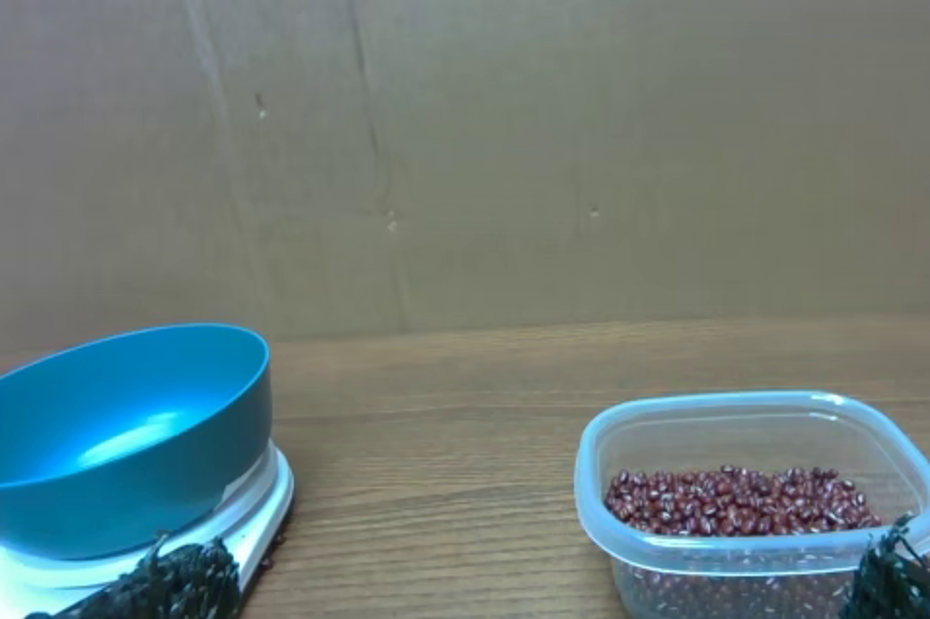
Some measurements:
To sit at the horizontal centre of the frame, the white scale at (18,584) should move right.
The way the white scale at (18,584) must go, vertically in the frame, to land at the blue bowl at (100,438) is up.
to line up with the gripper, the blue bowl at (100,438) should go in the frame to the right.
